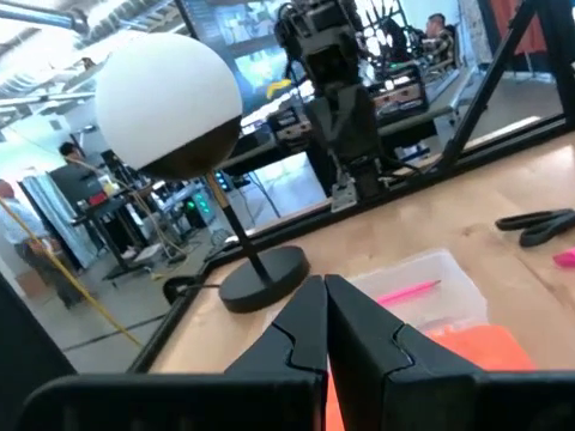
> depth from camera for the spot at pixel <98, 151>
476.9cm.
> farther from camera: the spot at pixel <425, 193> or the spot at pixel <557, 184>?
The spot at pixel <425, 193>.
> Is the spot at pixel <72, 159> further away from the camera than the spot at pixel <206, 340>? True or false?
True.
> What distance is the spot at pixel <110, 394> from the camera at?
3.5cm.
> How far is the spot at pixel <199, 113> from where the picture was taken?
49.8cm.
